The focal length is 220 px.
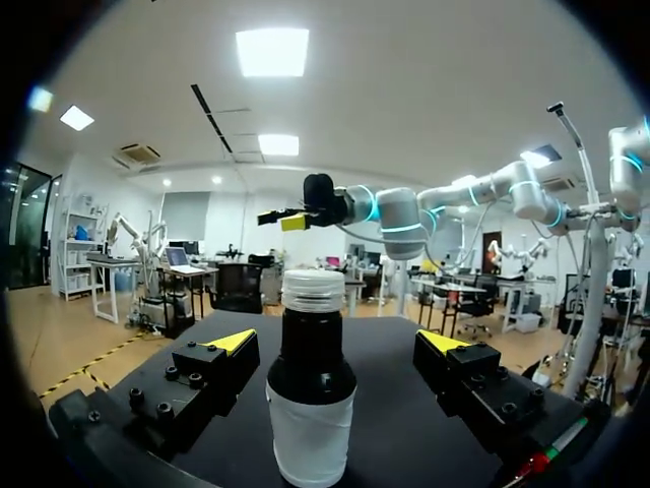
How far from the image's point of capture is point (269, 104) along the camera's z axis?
155.2cm

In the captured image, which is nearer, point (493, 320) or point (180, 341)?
point (180, 341)

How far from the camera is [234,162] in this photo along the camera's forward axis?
2631 mm

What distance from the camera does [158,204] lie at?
3.195 metres

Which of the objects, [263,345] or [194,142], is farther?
[194,142]

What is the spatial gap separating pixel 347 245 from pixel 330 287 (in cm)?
405.7

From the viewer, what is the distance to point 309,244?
3.936m

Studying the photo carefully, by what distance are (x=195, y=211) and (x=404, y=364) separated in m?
4.182

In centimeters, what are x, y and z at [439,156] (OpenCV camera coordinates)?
(136.2, -120.9, 230.7)

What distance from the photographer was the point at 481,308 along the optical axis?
2394 millimetres

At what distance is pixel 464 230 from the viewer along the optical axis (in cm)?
418.1

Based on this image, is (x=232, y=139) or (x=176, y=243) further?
(x=176, y=243)

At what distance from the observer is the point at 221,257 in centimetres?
310.2

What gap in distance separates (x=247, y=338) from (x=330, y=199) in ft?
1.147

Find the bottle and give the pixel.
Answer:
(309, 407)

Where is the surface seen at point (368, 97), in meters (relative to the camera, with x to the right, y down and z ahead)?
(0.307, -1.314, 1.479)

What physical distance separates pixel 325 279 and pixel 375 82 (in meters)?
1.811

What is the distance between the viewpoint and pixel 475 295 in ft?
8.241
